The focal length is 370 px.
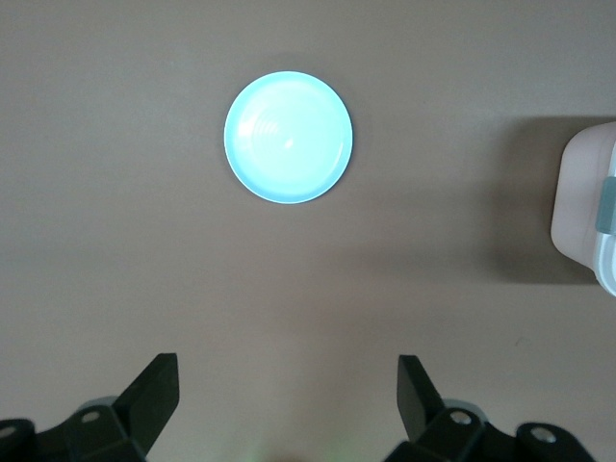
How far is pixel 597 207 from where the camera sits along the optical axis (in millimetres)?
448

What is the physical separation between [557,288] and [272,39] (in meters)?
0.58

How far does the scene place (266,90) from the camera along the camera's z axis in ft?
1.75

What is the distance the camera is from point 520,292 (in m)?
0.60

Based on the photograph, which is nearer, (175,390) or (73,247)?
(175,390)

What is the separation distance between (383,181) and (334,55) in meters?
0.19

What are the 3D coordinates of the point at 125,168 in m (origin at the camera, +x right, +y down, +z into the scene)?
(-0.284, -0.101, 0.568)

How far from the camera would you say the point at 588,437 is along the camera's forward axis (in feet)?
2.14

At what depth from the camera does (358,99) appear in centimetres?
54.2

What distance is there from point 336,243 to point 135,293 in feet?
1.11

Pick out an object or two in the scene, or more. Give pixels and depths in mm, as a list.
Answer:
- blue plate [289, 138]: 549 mm

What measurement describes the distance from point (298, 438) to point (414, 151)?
20.86 inches

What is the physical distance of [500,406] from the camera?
0.64 m

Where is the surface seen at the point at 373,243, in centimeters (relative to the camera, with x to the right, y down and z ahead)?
(9.8, 1.2, 58.6)

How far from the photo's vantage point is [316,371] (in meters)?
0.63

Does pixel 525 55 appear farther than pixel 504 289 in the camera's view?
No

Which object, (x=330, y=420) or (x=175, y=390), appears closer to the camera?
(x=175, y=390)

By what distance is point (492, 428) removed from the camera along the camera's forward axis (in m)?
0.11
